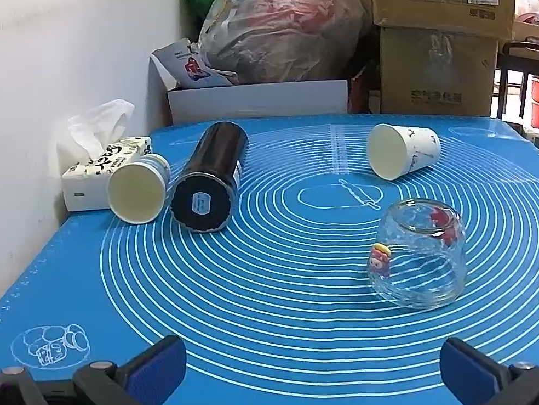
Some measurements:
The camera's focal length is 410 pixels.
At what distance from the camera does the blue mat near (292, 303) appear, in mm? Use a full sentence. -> In this image, the depth of the blue mat is roughly 321 mm.
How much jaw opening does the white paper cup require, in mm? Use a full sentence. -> In reality, the white paper cup is 63 mm wide.
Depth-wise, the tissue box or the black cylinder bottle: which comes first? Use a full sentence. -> Between the tissue box and the black cylinder bottle, the one more in the foreground is the black cylinder bottle.
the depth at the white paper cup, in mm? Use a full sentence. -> From where the picture was taken, the white paper cup is about 471 mm away.
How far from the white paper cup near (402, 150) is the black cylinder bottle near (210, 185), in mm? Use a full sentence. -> Between the black cylinder bottle and the white paper cup, the distance is 227 mm.
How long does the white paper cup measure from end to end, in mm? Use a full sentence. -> Measured end to end, the white paper cup is approximately 95 mm.
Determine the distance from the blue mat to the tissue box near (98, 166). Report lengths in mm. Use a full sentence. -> A straight line from the blue mat to the tissue box would be 319 mm long.
